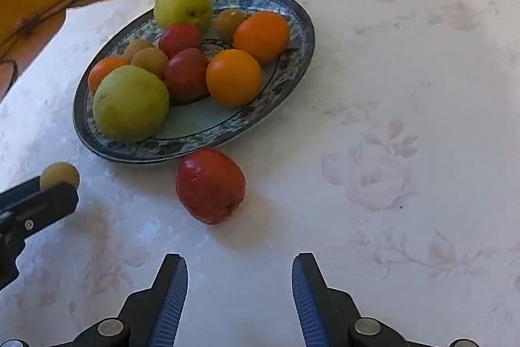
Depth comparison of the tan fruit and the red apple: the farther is the tan fruit.
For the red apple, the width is 3.4 centimetres.
